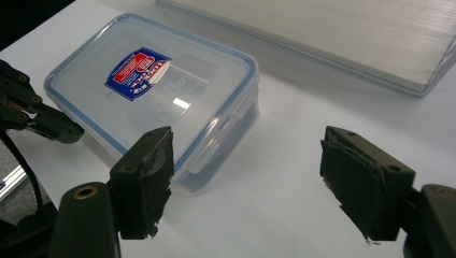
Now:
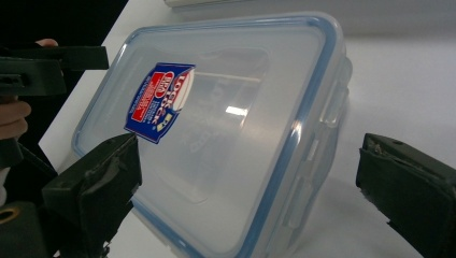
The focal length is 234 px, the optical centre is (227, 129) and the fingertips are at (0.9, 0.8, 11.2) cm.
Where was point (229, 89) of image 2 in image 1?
[189, 82]
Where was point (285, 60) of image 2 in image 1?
[226, 76]
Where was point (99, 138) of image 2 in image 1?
[76, 86]
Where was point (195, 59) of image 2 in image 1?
[171, 55]
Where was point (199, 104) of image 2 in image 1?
[168, 85]
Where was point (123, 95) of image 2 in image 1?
[107, 60]
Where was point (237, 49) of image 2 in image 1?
[200, 59]
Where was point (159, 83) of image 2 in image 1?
[141, 62]
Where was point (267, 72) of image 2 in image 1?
[214, 79]
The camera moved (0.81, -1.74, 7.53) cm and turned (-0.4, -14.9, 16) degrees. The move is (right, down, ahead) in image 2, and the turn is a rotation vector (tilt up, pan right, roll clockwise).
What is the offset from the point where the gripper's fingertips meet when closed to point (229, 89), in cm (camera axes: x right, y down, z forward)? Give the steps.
Same point in image 1: (189, 82)
Lens distortion: small, but the shift is too small to rely on once the turn is undone
Depth ~ 11.8 cm
Right of the camera = (x - centre x) * depth / focal length = (229 - 227) * 11.8 / 234 = 0.1 cm
Down from the camera = (y - centre y) * depth / focal length = (89 - 129) * 11.8 / 234 = -2.0 cm
Offset = (right, down, depth) - fingertips = (0.1, -2.0, 11.8) - (0.9, 0.8, 11.2) = (-0.8, -2.8, 0.6) cm
If I closed now, would that point be between the fingertips? no
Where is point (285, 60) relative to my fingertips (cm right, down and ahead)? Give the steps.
Same point in image 1: (226, 76)
Lens distortion: small
Without the rotation = (226, 76) rotated by (0.4, 14.9, -16) degrees = (272, 67)
Parallax in x = 272 - 285 = -13 px
Pixels from centre = 272 - 227 = 45 px
Depth = (focal length * move right - pixels from centre * move ahead) / parallax = (234 * 0.81 - 45 * 7.53) / (-13) = (189.54 - 338.85) / (-13) = -149.31 / (-13) = 11.5 cm
Right of the camera = (x - centre x) * depth / focal length = (285 - 227) * 11.5 / 234 = 2.9 cm
Down from the camera = (y - centre y) * depth / focal length = (60 - 129) * 11.5 / 234 = -3.4 cm
Offset = (right, down, depth) - fingertips = (2.9, -3.4, 11.5) - (0.9, 0.8, 11.2) = (2.0, -4.2, 0.3) cm
If I closed now, would that point be between the fingertips? no
